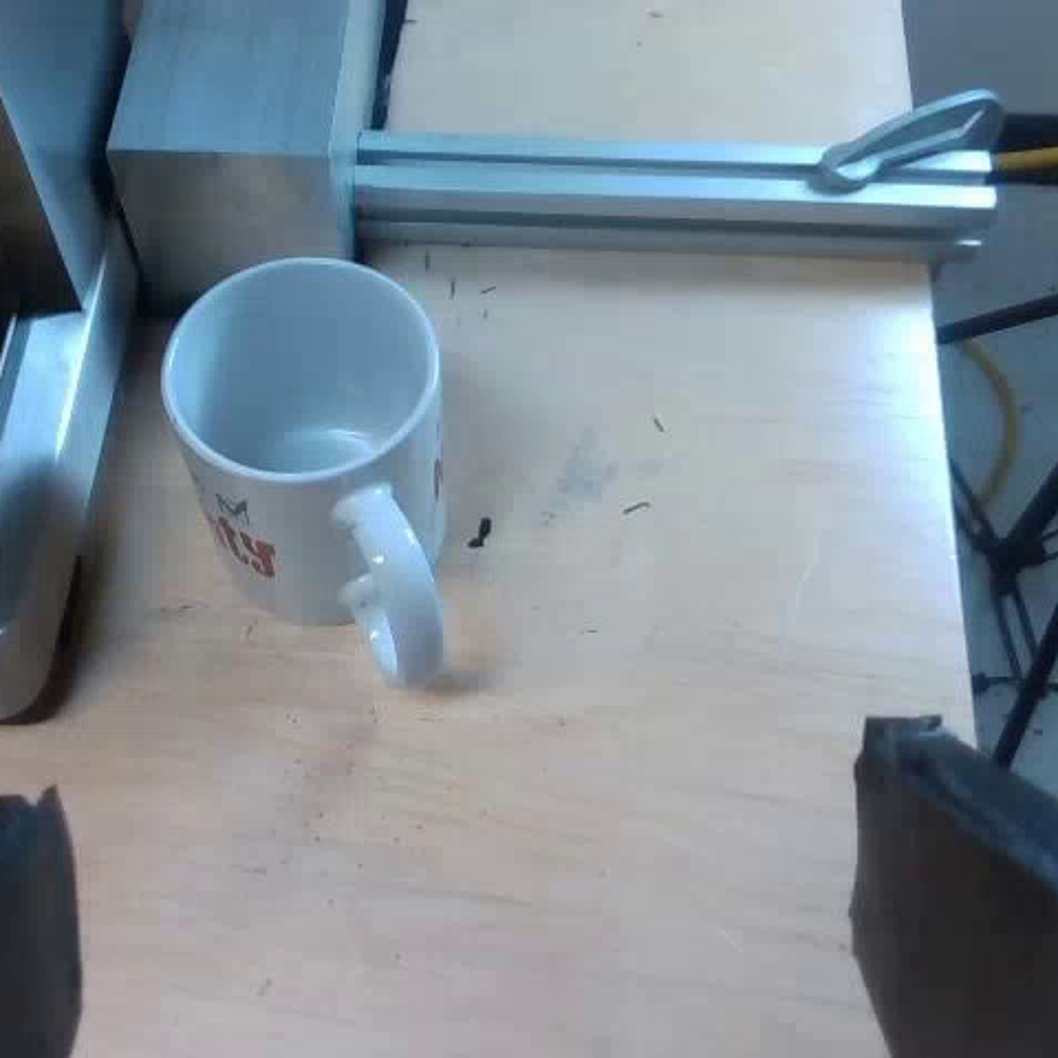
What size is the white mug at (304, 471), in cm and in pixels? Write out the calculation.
True span ≈ 11.9 cm
Opposite edges: (299, 258), (308, 622)
Apparent span = √((308 − 299)² + (622 − 258)²) = 364 px
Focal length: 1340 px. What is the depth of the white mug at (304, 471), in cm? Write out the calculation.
Depth = focal length × true span / apparent span = 1340 × 11.9 / 364 = 43.8 cm
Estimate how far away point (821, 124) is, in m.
0.563
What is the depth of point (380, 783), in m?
0.429
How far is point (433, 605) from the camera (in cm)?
38.2
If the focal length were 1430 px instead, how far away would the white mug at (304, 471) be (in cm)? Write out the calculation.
Depth = focal length × true span / apparent span = 1430 × 11.9 / 364 = 46.8 cm
